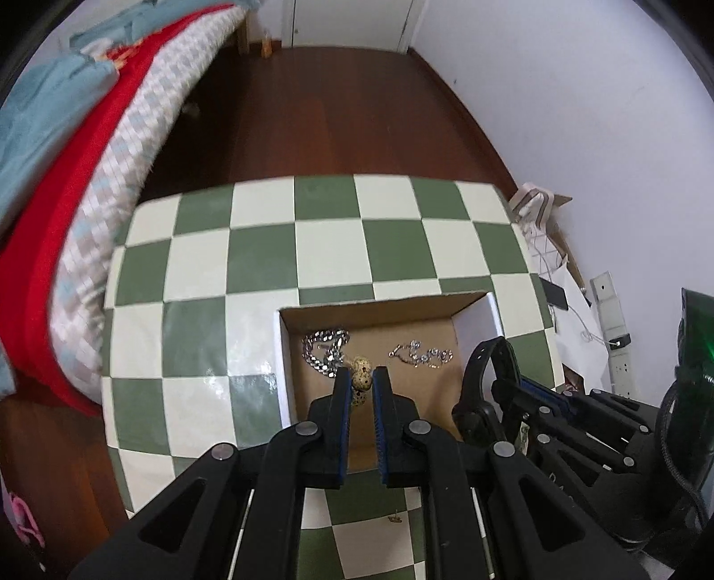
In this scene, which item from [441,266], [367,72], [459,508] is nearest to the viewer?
[459,508]

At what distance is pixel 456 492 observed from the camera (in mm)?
47

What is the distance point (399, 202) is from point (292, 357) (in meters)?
0.217

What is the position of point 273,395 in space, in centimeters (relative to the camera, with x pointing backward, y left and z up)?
(-22.6, 7.6, -8.2)

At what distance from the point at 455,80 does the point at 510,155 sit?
0.644 m

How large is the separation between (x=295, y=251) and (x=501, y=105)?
47.58 inches

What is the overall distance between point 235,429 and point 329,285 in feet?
0.542

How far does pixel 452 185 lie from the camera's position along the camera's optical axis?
344 mm

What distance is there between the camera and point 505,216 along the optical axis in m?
0.347

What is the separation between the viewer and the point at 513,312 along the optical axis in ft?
0.970

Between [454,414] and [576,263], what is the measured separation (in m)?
0.882

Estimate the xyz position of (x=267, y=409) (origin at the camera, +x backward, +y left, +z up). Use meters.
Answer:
(-0.221, 0.081, -0.095)

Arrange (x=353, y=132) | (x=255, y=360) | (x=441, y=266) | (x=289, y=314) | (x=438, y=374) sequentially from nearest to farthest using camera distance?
(x=289, y=314)
(x=255, y=360)
(x=438, y=374)
(x=441, y=266)
(x=353, y=132)

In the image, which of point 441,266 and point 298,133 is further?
point 298,133

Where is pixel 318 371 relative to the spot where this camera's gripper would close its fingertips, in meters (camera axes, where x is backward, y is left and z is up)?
(-0.107, 0.036, -0.027)

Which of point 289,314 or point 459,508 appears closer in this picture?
point 459,508

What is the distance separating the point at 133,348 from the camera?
0.209m

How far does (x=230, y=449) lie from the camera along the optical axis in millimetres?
61

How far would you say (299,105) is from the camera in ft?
3.190

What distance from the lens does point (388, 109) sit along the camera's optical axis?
1.054 meters

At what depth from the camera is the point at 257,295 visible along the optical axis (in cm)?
25.2

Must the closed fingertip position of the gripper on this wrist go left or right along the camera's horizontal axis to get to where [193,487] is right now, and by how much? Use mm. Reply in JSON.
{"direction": "left", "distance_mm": 40}

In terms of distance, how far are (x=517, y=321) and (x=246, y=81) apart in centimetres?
160.9

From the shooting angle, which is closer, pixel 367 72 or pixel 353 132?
pixel 353 132

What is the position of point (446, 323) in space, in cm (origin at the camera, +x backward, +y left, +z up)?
(-27.4, -9.1, -2.1)

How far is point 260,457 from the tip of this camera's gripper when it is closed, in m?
0.072

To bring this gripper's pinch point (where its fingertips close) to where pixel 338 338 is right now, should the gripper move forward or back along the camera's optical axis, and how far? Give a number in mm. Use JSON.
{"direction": "forward", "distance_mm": 117}
